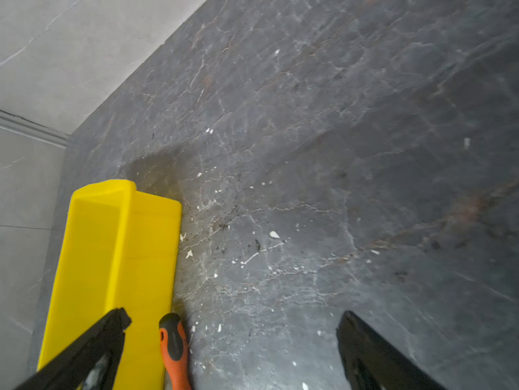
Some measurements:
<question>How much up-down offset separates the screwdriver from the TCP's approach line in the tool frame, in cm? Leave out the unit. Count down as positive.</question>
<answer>+14</answer>
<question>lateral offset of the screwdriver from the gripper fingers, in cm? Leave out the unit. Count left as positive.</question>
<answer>+6</answer>
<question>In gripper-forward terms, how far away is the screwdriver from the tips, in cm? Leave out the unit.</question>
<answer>7</answer>
